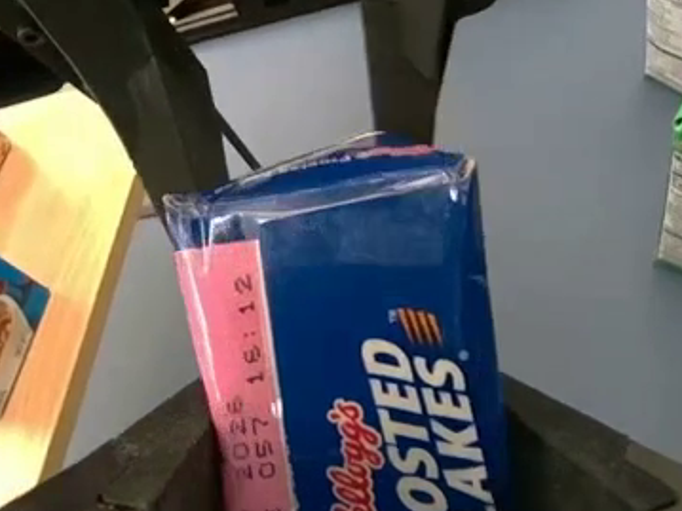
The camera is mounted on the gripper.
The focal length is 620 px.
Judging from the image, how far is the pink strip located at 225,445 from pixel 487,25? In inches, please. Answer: I get 19.6 in.
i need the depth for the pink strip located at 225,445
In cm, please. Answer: 7.9 cm or so.
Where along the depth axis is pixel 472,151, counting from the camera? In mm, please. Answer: 452 mm or so.
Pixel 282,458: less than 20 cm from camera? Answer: yes
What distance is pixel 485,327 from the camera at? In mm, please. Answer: It's 78 mm away.
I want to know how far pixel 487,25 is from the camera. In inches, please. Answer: I'd say 20.1 in.
